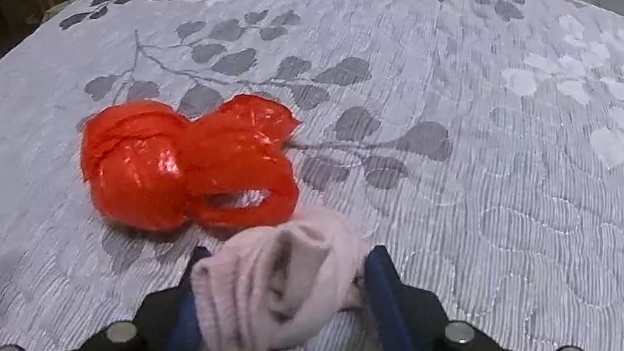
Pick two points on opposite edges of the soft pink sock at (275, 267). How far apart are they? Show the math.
Actual size ≈ 3.6 cm
Opposite edges: (259, 227), (304, 340)
Apparent size = √((304 - 259)² + (340 - 227)²) = 122 px
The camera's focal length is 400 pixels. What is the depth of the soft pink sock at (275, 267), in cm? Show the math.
Depth = focal length × actual size / apparent size = 400 × 3.6 / 122 = 11.8 cm
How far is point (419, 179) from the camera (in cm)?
16.0
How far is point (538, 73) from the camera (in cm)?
19.7
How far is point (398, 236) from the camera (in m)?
0.143
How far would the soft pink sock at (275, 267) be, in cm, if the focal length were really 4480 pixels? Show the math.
Depth = focal length × actual size / apparent size = 4480 × 3.6 / 122 = 132.2 cm
